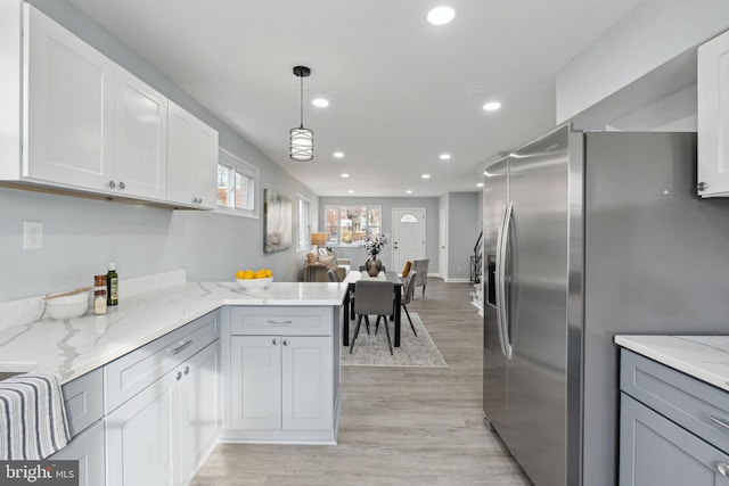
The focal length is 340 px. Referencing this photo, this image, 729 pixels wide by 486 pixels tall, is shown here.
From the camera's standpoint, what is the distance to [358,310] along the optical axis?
3920mm

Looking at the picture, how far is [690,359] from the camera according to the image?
3.94ft

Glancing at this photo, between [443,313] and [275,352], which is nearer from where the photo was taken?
[275,352]

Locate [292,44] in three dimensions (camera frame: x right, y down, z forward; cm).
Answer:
(-48, -132, 225)

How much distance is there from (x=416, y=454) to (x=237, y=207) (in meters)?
3.52

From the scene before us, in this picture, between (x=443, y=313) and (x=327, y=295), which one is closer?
(x=327, y=295)

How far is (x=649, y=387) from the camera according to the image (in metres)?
1.33

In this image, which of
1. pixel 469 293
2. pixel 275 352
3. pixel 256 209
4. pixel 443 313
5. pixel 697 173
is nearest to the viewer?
pixel 697 173

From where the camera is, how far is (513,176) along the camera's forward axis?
1981 mm

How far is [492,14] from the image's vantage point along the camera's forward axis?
1909mm

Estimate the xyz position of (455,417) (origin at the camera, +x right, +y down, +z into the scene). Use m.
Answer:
(0.69, 1.32, 2.56)

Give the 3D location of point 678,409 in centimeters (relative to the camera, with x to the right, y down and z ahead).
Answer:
(113, 60, 121)

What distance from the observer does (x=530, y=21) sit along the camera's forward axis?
1974mm

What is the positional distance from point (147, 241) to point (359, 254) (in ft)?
28.1

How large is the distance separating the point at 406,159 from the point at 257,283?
12.7ft

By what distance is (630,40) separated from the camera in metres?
1.93

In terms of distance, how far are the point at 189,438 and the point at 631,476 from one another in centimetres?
208

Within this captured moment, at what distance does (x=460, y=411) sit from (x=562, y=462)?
3.85 feet

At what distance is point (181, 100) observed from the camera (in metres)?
2.97

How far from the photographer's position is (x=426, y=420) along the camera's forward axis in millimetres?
2514

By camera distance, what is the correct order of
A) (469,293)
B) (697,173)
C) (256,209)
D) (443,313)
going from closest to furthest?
(697,173) < (256,209) < (443,313) < (469,293)

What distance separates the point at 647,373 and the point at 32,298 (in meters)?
2.75

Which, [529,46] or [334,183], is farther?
[334,183]
